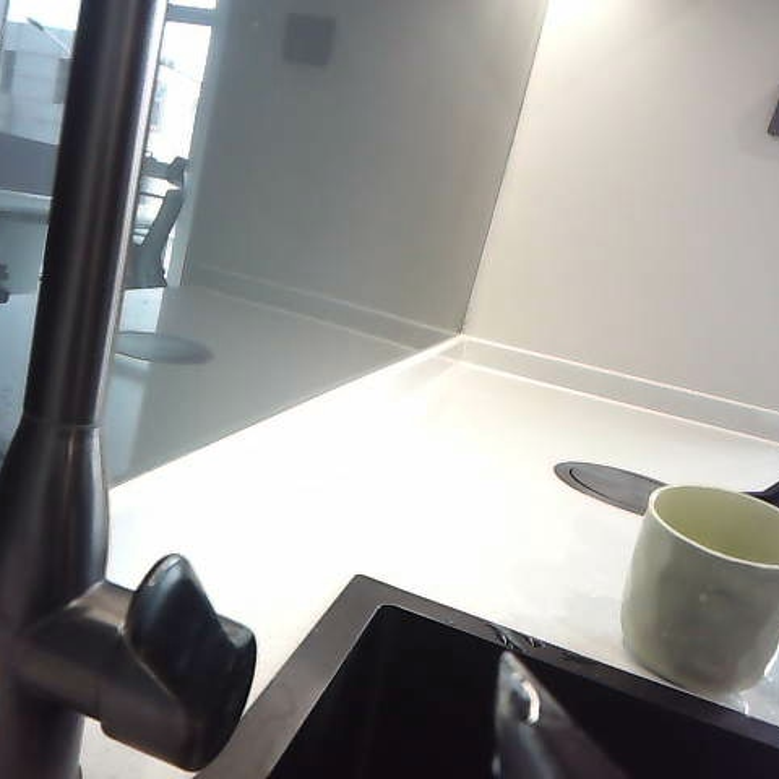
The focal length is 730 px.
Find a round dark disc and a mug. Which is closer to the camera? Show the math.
Round dark disc: at (614, 481), depth ≈ 79.9 cm
Mug: at (711, 586), depth ≈ 41.1 cm
Comparison: 41.1 < 79.9
Closer to the camera: mug
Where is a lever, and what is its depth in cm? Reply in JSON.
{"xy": [176, 658], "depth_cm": 17.4}
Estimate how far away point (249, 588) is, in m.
0.427
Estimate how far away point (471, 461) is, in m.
0.771
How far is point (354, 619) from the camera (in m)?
0.414
